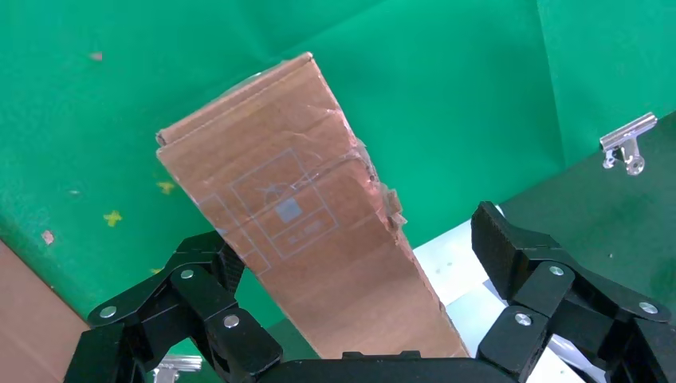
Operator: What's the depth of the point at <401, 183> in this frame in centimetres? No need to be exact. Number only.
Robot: 40
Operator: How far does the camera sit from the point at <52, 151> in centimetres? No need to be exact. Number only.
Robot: 30
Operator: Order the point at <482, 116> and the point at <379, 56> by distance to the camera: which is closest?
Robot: point at <379, 56>
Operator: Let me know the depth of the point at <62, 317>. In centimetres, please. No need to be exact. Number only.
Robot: 36
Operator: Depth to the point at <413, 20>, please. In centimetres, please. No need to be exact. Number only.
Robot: 33
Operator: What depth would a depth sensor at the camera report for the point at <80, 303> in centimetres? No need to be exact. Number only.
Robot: 37
